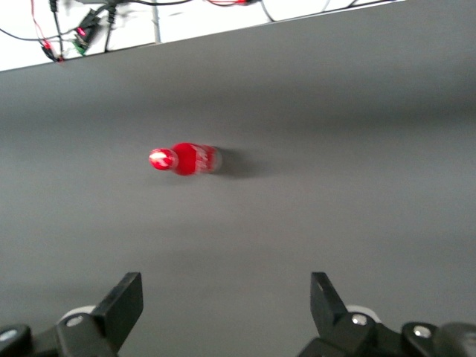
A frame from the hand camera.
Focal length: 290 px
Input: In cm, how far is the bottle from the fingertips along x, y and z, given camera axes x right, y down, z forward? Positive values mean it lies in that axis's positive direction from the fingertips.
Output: -6.6, -8.1, 24.8
